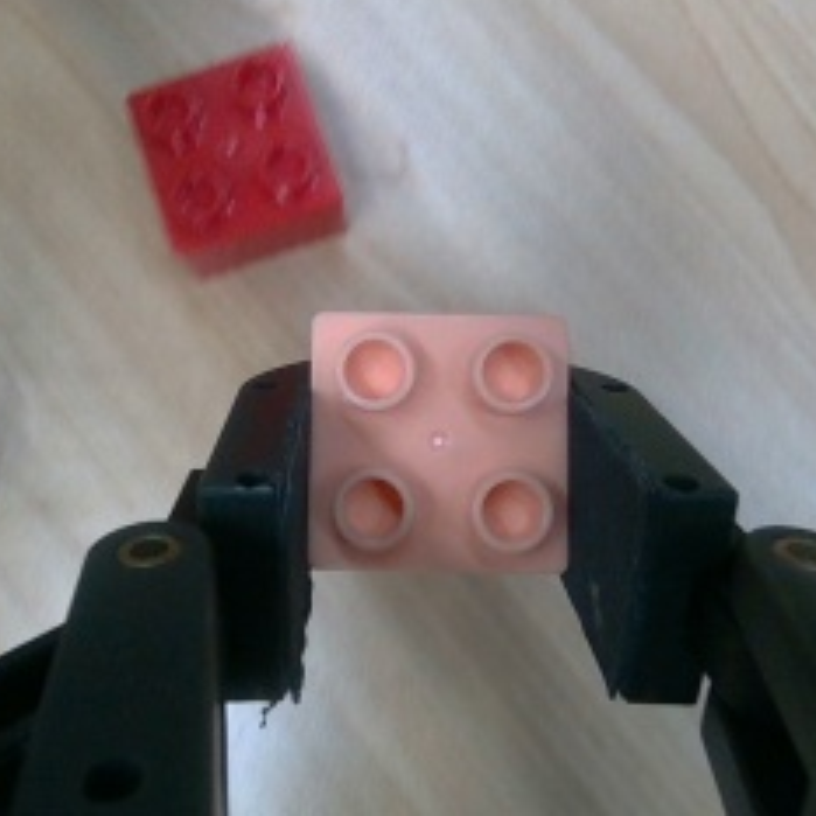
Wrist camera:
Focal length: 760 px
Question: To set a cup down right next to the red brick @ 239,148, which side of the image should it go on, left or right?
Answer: Left

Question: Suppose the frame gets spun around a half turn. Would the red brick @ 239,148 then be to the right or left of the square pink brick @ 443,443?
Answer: Right

